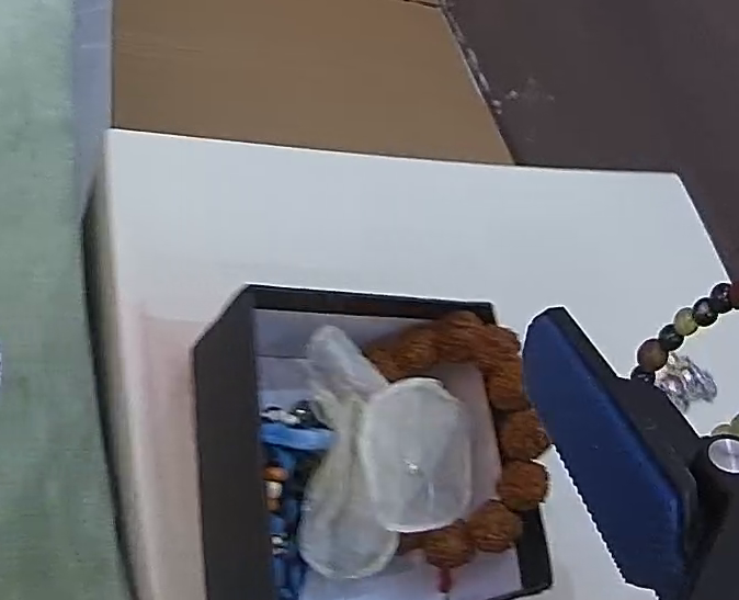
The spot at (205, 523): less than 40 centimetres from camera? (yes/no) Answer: Yes
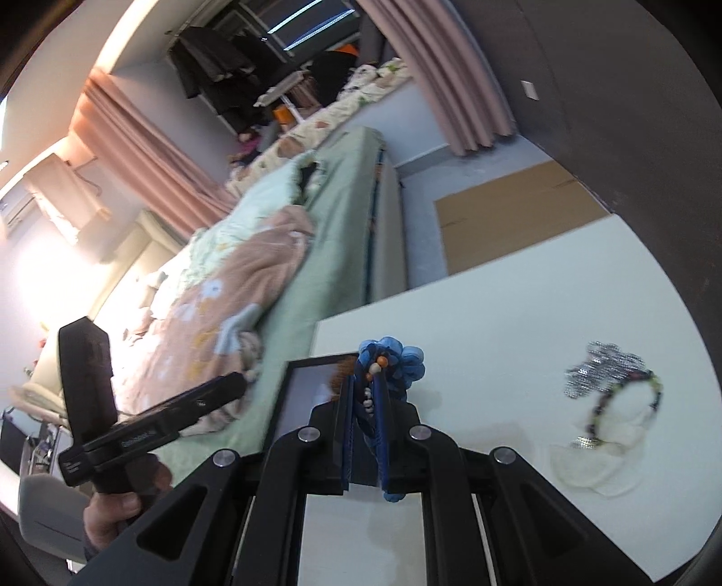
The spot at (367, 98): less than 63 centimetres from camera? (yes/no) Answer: No
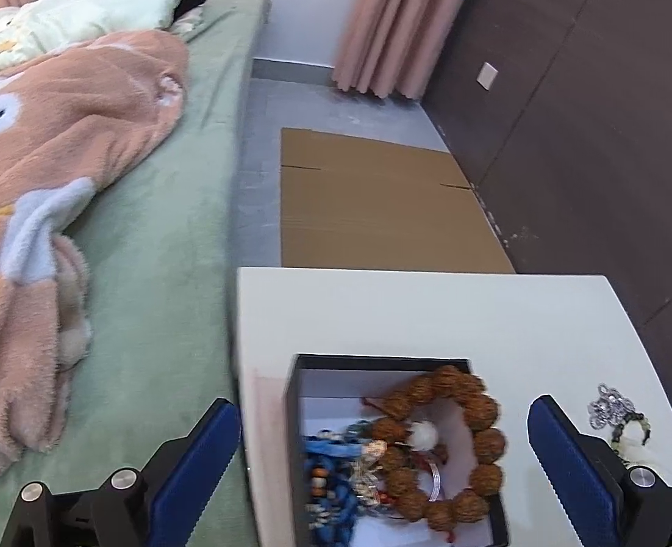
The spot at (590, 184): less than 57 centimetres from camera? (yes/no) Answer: No
